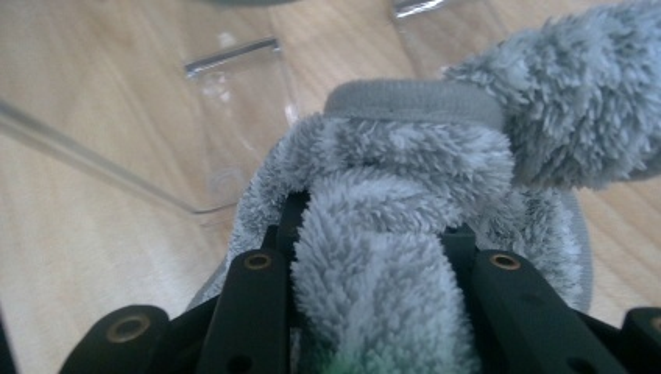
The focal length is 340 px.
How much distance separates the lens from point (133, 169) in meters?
0.150

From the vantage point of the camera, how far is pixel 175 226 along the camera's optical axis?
0.454 ft

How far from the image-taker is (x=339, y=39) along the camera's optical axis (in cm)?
16.0

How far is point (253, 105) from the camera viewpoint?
0.153 m

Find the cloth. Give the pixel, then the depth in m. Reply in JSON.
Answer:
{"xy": [390, 187], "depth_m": 0.076}

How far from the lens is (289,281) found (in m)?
0.070

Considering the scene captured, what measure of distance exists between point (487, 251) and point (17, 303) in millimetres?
174

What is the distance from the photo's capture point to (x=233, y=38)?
168mm

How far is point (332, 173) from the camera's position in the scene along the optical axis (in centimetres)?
8.1

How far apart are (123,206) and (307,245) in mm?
110

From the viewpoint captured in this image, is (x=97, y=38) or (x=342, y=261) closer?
(x=342, y=261)

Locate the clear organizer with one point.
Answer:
(234, 117)

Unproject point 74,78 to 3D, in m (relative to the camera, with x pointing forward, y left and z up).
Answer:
(0.171, 0.130, 0.055)

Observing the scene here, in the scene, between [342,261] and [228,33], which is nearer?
[342,261]

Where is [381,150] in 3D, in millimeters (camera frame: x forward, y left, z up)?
(77, -12, 8)

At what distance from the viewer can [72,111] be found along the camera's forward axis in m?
0.164

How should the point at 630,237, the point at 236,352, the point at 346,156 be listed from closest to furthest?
the point at 236,352, the point at 346,156, the point at 630,237

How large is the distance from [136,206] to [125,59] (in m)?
0.081

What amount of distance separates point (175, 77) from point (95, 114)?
0.042 metres
